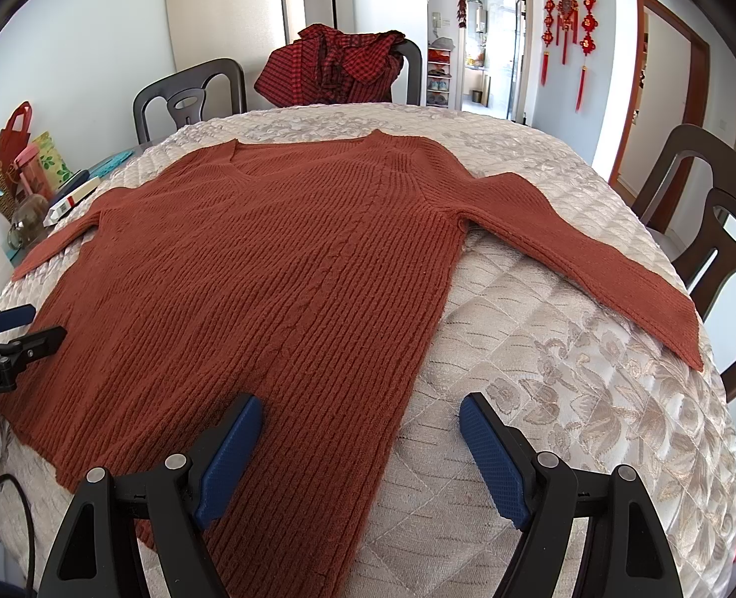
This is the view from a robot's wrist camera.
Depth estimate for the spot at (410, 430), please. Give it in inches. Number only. 4.3
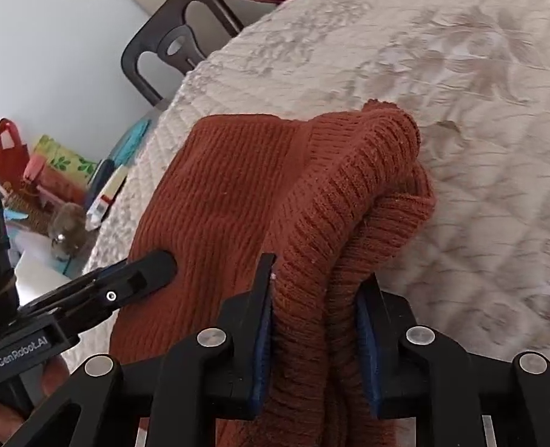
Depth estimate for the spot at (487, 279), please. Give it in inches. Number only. 5.3
